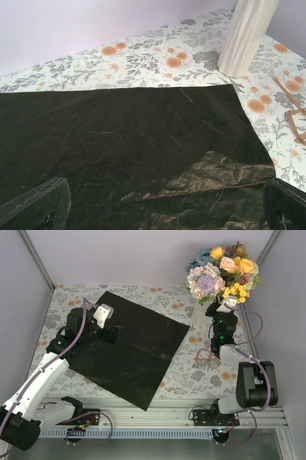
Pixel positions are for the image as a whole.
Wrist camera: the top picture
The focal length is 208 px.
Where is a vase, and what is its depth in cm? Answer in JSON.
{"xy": [247, 36], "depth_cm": 44.1}
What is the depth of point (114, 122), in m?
0.430
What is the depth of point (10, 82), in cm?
46.8
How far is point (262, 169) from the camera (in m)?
0.379
